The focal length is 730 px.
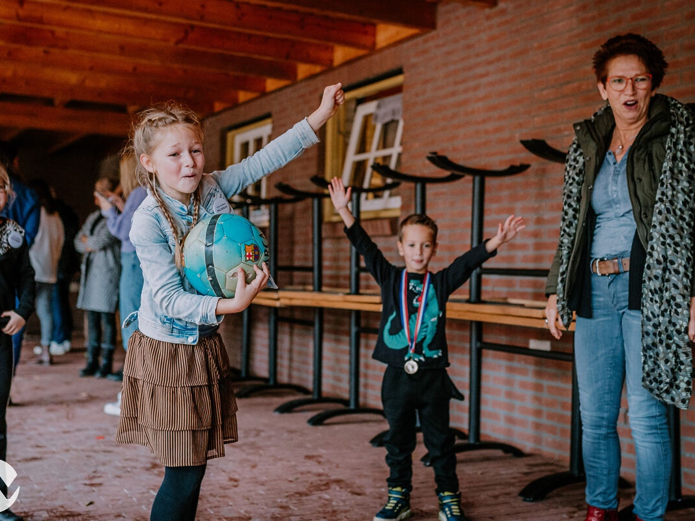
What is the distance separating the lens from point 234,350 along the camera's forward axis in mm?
7266

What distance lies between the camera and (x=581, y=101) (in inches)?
146

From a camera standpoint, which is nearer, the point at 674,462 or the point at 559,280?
the point at 559,280

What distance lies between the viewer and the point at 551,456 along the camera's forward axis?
3.89 metres

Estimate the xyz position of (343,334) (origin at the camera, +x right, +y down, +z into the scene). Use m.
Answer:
(-0.03, 0.56, 5.55)

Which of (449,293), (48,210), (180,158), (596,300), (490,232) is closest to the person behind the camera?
(180,158)

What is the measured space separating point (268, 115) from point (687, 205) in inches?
194

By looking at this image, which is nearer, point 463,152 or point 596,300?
point 596,300

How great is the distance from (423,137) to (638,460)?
9.37 feet

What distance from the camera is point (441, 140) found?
462cm

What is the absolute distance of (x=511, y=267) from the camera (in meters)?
4.10

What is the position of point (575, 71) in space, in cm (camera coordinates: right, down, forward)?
(117, -97, 375)

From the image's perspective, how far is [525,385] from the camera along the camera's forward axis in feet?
13.4

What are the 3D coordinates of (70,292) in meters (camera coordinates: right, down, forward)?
(-4.22, 0.49, 11.13)

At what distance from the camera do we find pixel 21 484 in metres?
3.14

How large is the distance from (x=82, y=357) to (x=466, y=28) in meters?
5.21

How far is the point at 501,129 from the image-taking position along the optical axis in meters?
4.19

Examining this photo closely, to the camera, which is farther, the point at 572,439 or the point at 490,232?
the point at 490,232

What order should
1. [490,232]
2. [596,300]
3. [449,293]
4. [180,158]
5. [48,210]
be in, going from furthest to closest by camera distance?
[48,210] > [490,232] > [449,293] > [596,300] > [180,158]

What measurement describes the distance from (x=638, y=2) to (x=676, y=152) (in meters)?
1.55

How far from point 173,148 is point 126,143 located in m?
0.31

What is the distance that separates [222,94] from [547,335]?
4469 mm

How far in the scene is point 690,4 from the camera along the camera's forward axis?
3263 millimetres
